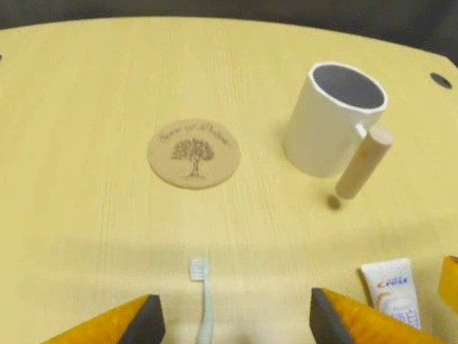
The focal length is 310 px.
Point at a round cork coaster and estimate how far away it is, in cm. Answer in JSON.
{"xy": [191, 154], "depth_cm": 31.1}
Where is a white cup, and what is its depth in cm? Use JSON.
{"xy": [321, 110], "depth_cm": 27.0}
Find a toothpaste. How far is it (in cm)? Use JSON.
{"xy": [390, 278], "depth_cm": 23.6}
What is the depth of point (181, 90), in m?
0.40
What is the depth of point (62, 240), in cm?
22.8
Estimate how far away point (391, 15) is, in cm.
67.0
